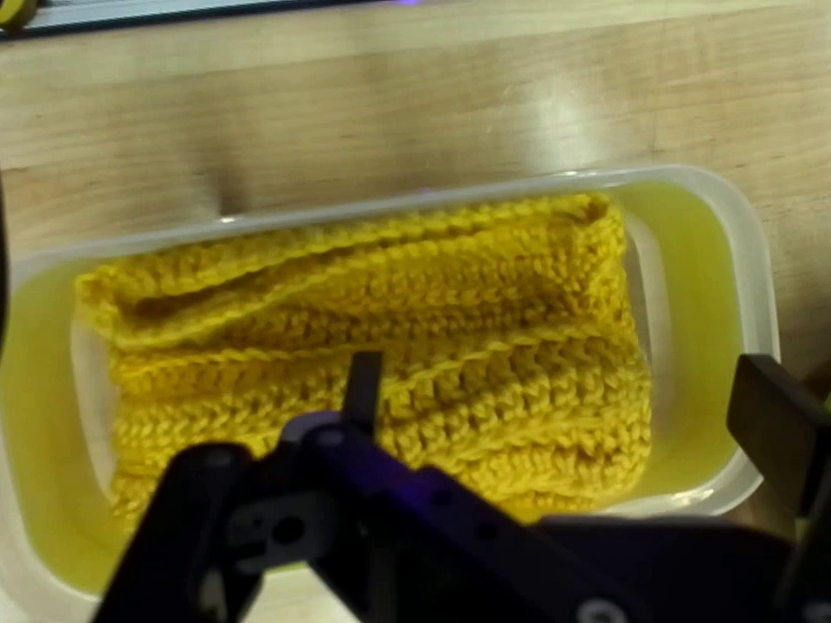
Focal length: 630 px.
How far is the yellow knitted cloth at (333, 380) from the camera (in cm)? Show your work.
Actual span: about 16.7 cm
Edge pixels: (118, 407), (638, 344)
Apparent span = sqrt((638 - 118)^2 + (407 - 344)^2) = 524 px
Depth = focal length * actual span / apparent span = 630 * 16.7 / 524 = 20.1 cm
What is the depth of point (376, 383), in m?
0.137
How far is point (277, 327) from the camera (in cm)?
20.0
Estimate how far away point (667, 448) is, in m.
0.242
